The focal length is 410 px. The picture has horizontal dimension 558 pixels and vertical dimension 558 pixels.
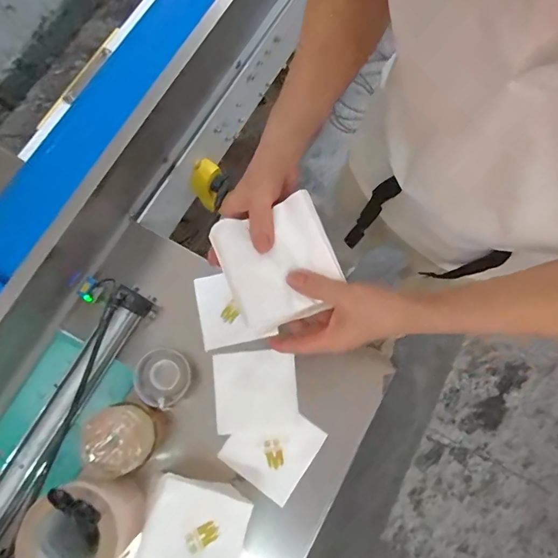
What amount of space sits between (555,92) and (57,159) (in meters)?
0.766

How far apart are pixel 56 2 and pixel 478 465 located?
2.201m

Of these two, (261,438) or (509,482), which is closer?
(261,438)

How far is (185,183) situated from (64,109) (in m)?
0.248

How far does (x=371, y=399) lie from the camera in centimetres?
61.2

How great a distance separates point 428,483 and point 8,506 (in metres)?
1.138

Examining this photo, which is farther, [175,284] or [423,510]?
[423,510]

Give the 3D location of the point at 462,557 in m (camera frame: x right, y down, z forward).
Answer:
(0.548, 0.829, 1.228)

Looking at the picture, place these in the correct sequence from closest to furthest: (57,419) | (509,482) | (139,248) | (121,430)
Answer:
(121,430), (57,419), (139,248), (509,482)

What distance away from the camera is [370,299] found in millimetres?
411

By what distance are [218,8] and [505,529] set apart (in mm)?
1538

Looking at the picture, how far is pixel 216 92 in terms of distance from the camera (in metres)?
0.731

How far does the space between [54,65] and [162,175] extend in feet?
4.427

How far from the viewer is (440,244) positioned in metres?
0.552

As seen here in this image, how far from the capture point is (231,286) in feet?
1.428

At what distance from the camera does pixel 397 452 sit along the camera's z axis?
4.272 ft

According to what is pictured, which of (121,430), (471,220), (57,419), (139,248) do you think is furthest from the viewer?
(139,248)

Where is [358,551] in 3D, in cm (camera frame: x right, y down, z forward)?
(23.7, 80.8, 122.3)

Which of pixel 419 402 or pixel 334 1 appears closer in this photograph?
pixel 334 1

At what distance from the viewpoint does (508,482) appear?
124.0 centimetres

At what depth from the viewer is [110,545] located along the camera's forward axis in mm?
483

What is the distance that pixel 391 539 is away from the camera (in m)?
1.234

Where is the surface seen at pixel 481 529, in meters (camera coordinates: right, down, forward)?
(0.599, 0.740, 1.217)
